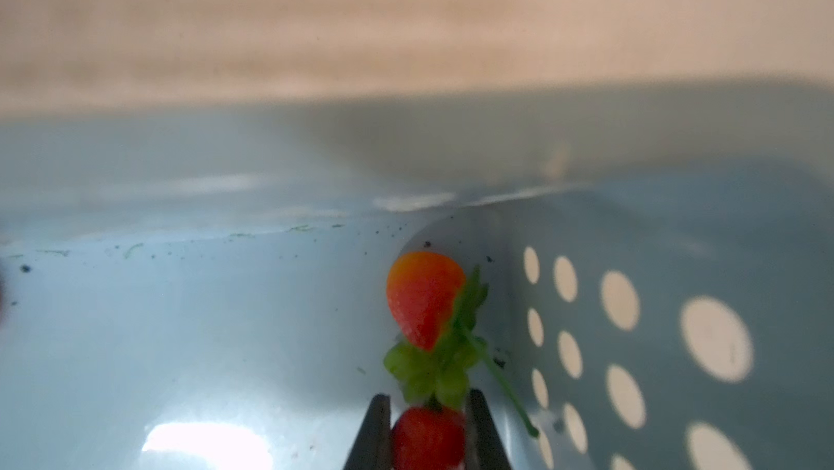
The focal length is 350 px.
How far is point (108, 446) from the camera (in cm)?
10.0
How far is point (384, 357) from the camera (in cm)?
10.7
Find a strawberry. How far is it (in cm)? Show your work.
Position in the image: (428, 277)
Opposite edges: (387, 279), (452, 311)
Size in the image = √((452 − 387)² + (311 − 279)²) = 72 px
Actual size ≈ 2.2 cm
Depth = focal length × actual size ÷ size in the image = 350 × 2.2 ÷ 72 = 10.7 cm
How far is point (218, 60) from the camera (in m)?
0.103
